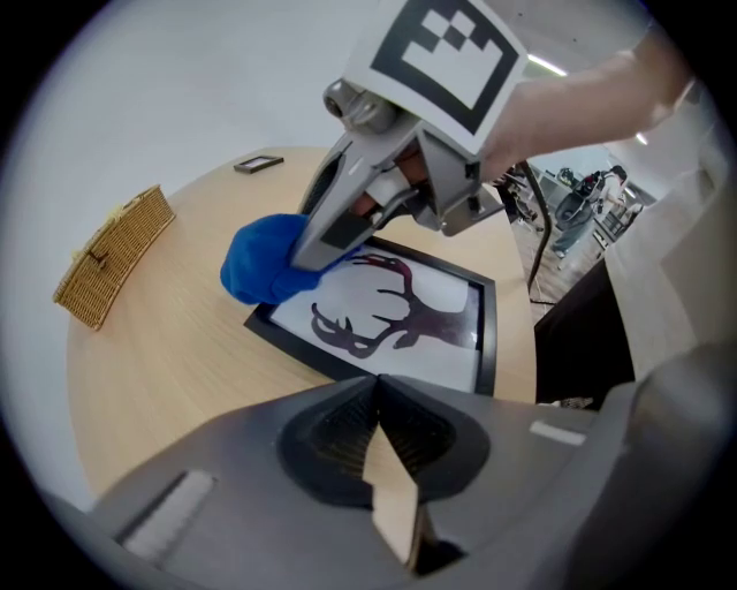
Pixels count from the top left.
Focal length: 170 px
Please compare the spot at pixel (207, 320) and the spot at pixel (255, 267) and say which is nearer to the camera.
Answer: the spot at pixel (255, 267)
Tell me the distance from the viewpoint to the spot at pixel (297, 263). [mm]
Answer: 124 mm
As seen in the photo, which lies farther from the camera: the spot at pixel (244, 365) or the spot at pixel (325, 137)?
Answer: the spot at pixel (325, 137)
